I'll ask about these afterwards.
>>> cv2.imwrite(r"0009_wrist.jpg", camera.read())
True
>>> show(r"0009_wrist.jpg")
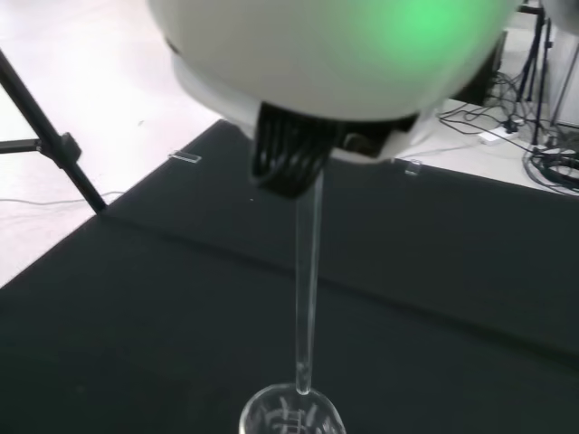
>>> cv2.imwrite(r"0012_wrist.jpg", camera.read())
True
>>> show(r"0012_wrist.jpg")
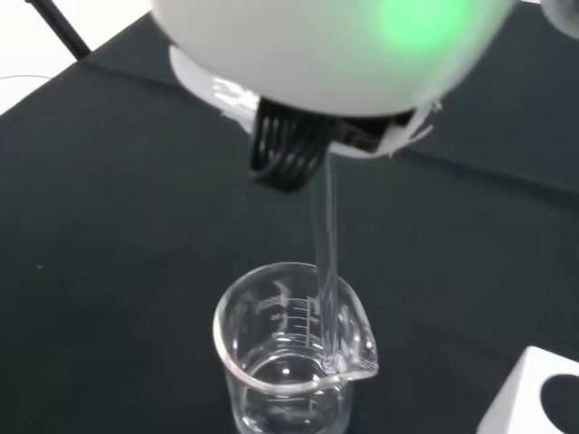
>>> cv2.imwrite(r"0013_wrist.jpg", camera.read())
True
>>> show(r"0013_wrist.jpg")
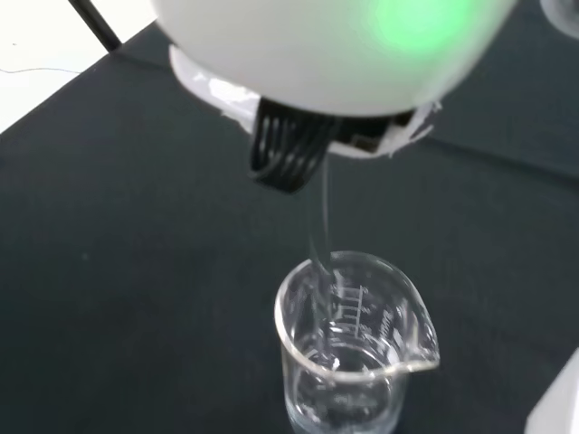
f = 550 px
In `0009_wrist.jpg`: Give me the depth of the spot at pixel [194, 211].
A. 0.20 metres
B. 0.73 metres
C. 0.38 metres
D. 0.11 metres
B.
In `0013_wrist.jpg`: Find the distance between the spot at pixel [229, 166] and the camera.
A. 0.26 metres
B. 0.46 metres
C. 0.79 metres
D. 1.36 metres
B.
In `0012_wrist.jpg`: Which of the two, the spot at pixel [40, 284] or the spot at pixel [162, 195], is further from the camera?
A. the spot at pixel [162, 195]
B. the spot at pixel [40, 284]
A.
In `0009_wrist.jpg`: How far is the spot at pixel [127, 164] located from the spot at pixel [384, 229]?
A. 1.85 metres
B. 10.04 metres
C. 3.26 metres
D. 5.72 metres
A.
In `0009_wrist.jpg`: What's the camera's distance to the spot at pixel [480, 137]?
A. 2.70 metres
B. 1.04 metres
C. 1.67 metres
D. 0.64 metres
A.
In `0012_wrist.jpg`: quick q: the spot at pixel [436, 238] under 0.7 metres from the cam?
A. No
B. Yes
B.
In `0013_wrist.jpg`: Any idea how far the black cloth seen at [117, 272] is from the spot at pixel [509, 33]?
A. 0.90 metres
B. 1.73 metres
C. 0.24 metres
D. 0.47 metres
D.
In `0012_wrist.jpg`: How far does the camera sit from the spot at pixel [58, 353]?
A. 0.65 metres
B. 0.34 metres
B.
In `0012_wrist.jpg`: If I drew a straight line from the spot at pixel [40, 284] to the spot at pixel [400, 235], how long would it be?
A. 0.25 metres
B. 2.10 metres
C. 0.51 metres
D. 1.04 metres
A.
